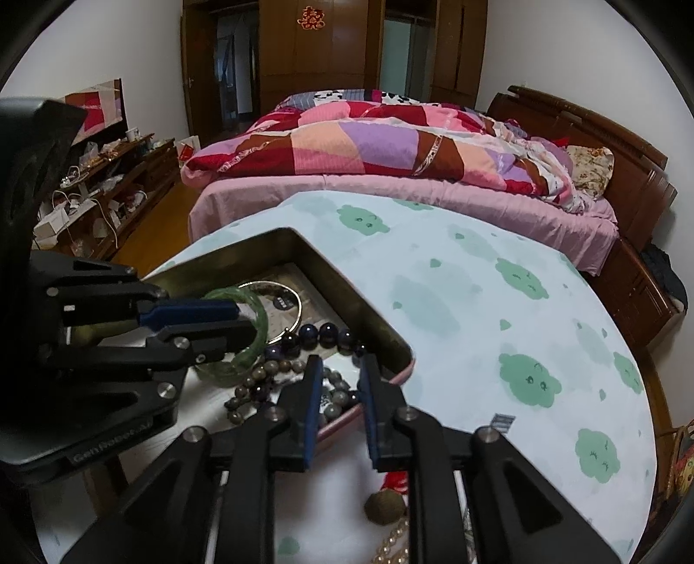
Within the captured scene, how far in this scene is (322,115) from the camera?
84.1cm

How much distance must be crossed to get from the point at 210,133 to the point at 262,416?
3.92 metres

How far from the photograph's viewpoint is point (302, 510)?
110 mm

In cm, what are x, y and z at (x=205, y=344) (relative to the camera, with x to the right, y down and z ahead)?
(-6.2, 2.2, 11.1)

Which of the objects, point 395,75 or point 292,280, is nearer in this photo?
point 292,280

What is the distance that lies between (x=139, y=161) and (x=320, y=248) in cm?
193.8

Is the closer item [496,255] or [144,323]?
[144,323]

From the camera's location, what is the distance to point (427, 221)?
0.962 feet

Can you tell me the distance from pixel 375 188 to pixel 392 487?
736 millimetres

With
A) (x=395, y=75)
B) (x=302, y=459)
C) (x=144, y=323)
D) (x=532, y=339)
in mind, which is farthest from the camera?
(x=395, y=75)

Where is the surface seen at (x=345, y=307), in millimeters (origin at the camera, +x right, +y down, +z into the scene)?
(5, 8, 183)

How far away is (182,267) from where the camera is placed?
0.548 ft

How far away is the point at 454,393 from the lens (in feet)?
0.53

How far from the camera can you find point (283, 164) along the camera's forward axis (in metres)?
0.70

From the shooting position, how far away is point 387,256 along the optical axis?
250 millimetres

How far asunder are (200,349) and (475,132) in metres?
1.27

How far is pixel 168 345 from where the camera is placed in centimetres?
9.4

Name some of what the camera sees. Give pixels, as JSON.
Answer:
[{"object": "bead bracelets", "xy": [321, 332]}, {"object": "green bangle", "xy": [261, 327]}]
